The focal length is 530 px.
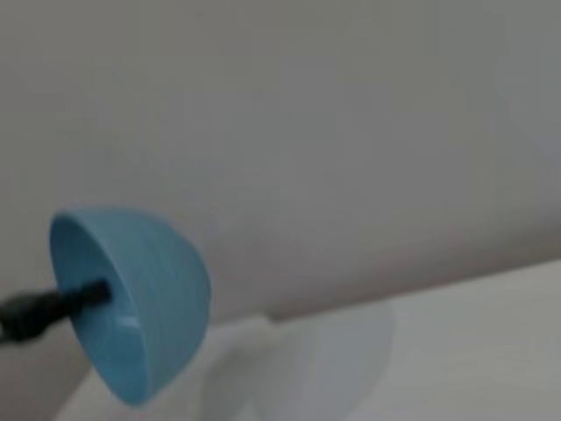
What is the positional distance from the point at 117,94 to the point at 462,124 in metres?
0.27

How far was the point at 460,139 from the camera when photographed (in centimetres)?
37.1

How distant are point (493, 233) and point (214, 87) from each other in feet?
0.79

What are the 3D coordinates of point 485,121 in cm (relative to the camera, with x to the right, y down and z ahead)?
(13.3, -6.0, 35.8)

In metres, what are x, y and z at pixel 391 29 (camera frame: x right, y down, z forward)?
(0.067, -0.116, 0.339)

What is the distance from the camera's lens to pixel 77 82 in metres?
0.43

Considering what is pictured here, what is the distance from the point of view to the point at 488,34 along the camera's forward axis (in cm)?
32.4

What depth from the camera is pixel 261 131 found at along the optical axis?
41.8cm

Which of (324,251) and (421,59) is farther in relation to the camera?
(324,251)

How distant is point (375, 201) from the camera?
42.8 cm

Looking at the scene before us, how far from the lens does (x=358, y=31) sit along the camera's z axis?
346 millimetres

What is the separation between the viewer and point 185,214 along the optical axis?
0.50 m

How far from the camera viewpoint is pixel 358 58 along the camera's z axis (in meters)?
0.36

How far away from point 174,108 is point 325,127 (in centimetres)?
12.4

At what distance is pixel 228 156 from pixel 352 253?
5.48 inches

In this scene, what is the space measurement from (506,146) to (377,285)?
0.18 metres

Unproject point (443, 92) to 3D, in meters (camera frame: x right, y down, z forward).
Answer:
(0.104, -0.079, 0.355)

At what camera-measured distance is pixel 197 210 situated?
49.4 centimetres

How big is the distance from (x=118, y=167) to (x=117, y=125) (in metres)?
0.04
